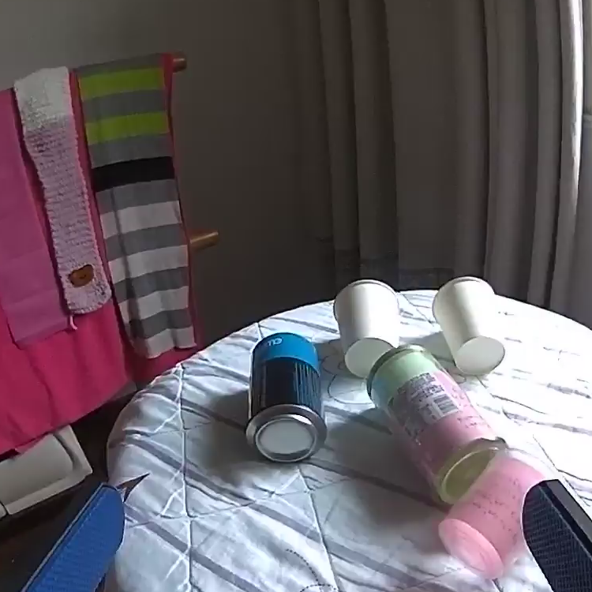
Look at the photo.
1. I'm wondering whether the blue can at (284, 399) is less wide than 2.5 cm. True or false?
false
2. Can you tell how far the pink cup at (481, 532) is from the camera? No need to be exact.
around 26 cm
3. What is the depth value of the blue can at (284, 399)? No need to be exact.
around 38 cm
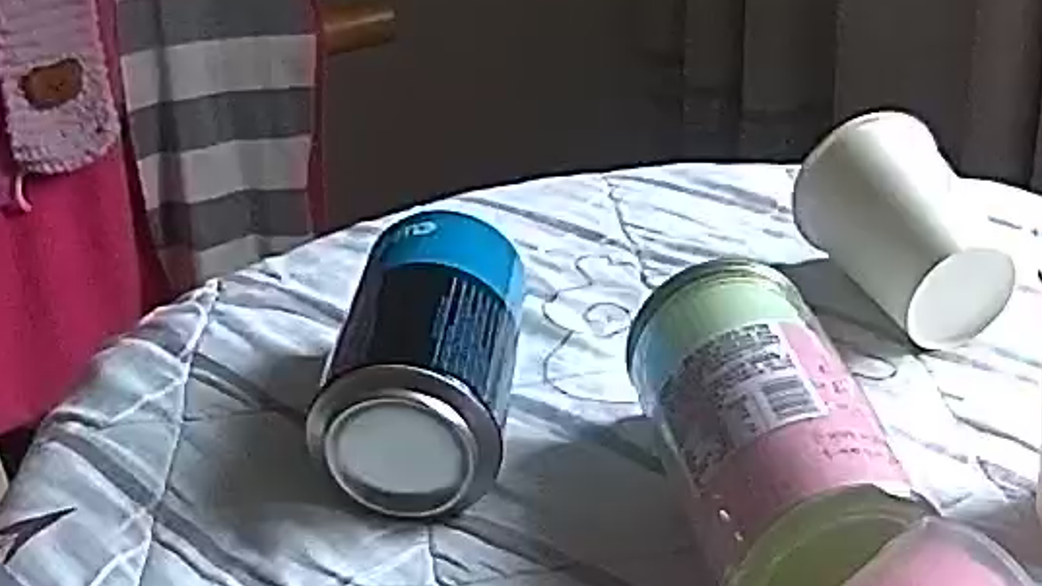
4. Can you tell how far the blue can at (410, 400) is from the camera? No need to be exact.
around 37 cm
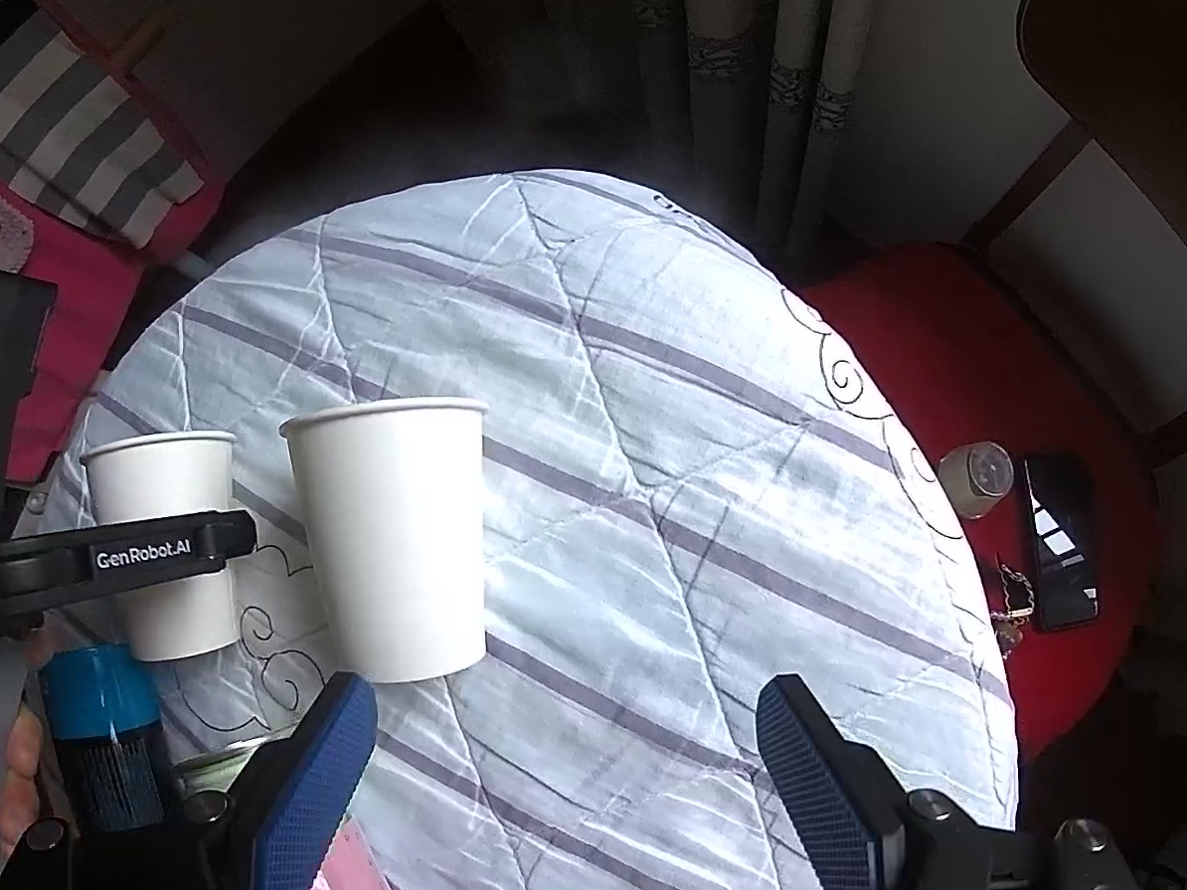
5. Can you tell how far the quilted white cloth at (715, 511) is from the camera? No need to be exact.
around 22 cm
